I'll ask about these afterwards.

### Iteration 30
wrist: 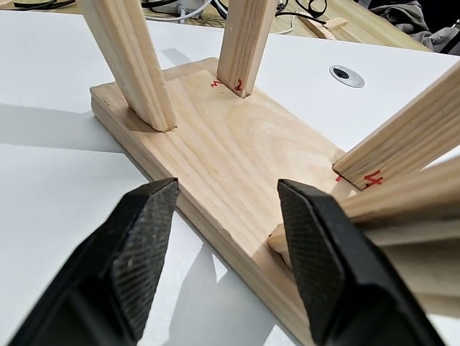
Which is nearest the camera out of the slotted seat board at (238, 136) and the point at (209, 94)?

slotted seat board at (238, 136)

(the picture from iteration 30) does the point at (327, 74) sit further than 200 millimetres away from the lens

yes

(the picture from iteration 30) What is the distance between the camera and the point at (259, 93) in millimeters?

223


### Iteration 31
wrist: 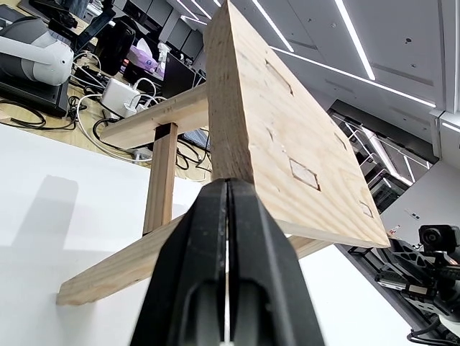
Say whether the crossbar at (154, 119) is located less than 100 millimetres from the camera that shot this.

no

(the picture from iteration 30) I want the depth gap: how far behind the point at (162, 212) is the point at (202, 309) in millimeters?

41

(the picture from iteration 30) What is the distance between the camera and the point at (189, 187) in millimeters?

139

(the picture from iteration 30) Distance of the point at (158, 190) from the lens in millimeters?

82

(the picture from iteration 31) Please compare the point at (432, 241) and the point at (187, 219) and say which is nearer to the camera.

point at (187, 219)

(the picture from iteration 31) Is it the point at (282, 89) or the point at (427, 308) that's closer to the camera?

point at (282, 89)

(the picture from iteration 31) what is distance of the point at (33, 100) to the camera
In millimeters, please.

422

